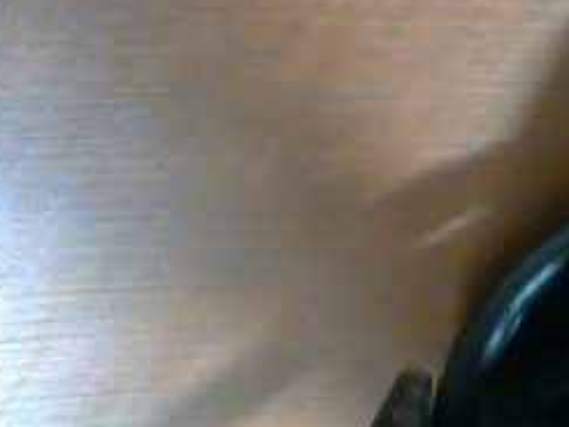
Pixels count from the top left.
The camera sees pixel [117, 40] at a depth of 9.1 centimetres.
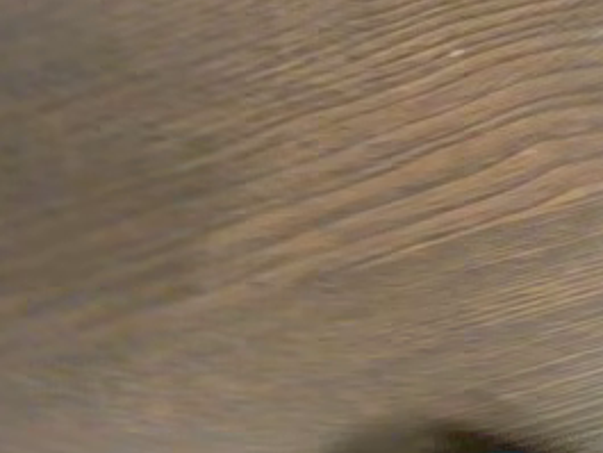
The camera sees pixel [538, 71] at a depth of 19.5 centimetres.
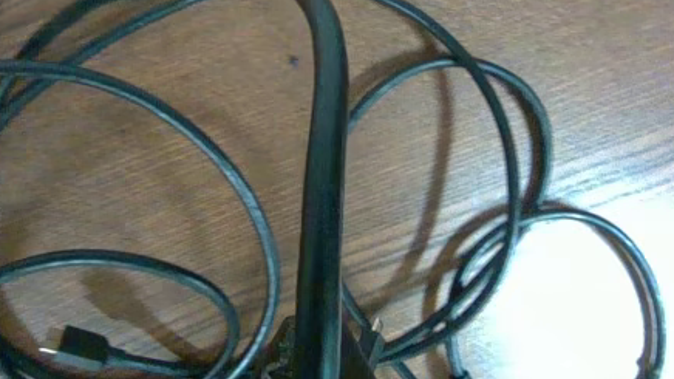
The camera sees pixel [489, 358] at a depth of 26.5 centimetres.
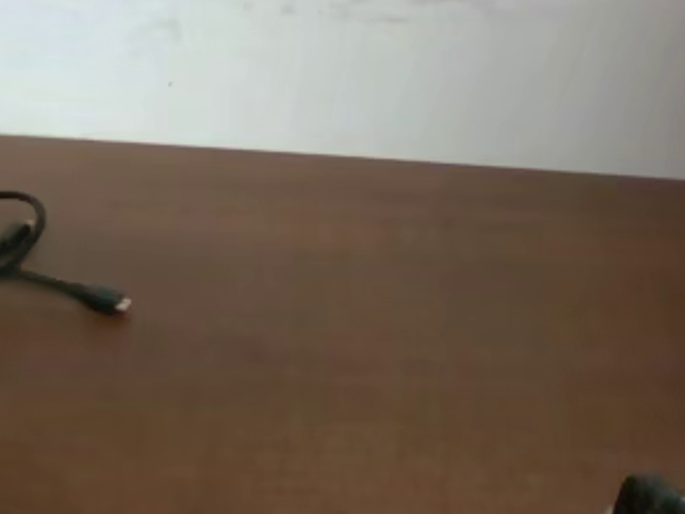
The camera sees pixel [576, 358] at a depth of 42.7 centimetres.
